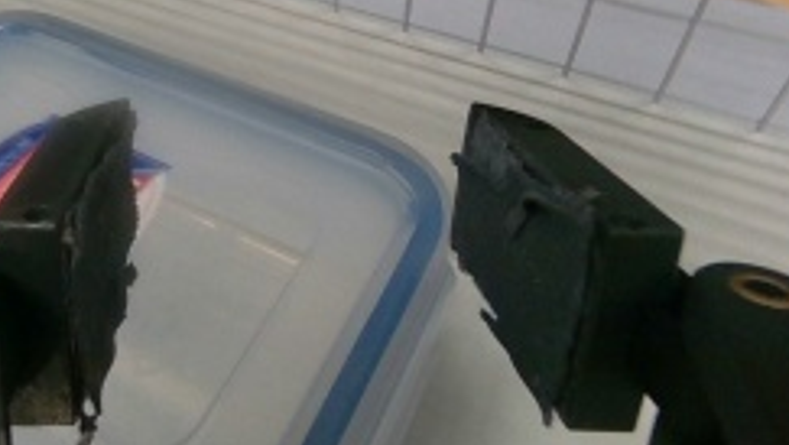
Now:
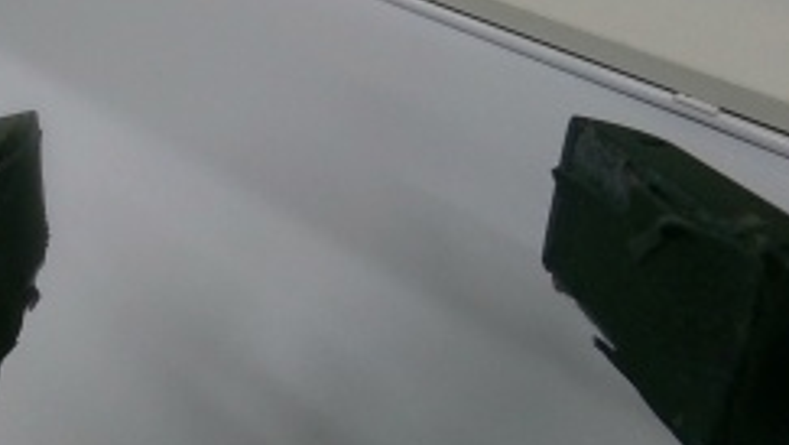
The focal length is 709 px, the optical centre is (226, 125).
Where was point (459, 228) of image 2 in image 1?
out of view
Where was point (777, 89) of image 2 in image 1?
out of view
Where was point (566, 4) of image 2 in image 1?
out of view
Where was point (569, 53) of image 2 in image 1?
out of view
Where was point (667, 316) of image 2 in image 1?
on the gripper
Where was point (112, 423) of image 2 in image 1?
out of view
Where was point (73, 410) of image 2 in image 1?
out of view
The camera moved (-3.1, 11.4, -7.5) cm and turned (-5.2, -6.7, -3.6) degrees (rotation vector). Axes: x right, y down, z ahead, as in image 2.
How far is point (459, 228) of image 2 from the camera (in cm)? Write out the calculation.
Same point in image 1: out of view, so can't triangulate
Depth ≈ 17.0 cm
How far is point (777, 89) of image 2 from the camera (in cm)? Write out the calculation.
Same point in image 1: out of view, so can't triangulate
Depth ≈ 16.8 cm
